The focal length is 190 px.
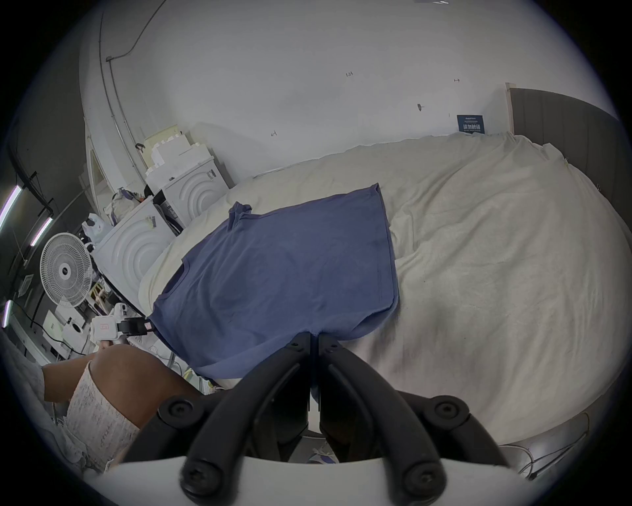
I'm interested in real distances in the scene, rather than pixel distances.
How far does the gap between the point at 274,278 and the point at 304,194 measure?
0.343 m

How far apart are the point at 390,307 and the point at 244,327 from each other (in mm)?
222

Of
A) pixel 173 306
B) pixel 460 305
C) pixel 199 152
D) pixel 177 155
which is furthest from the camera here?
pixel 199 152

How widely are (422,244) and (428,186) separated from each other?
194 mm

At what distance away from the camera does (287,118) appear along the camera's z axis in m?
1.036

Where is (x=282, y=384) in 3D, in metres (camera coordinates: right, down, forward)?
(-0.013, 0.051, 0.061)

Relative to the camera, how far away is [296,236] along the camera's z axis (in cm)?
40.1

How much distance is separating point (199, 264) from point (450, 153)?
911mm

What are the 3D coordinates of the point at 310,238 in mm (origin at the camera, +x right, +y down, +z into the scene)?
(-12, -31, 380)

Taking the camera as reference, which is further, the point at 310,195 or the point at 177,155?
the point at 177,155

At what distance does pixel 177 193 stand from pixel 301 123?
992mm

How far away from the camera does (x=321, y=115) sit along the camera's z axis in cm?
96.6

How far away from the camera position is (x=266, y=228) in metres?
0.487

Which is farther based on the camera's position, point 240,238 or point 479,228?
point 240,238

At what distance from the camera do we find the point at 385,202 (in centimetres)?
38.2

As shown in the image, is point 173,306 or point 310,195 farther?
point 310,195

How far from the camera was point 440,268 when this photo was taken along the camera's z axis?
222mm

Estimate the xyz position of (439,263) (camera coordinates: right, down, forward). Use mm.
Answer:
(175, 15, 227)

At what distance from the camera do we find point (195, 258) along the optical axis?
0.544 m

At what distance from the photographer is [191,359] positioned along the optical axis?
0.252 metres

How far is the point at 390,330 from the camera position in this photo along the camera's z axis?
0.636 ft

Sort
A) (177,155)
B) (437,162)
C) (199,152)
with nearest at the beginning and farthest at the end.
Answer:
(437,162) → (177,155) → (199,152)

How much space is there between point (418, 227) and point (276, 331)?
0.287 m
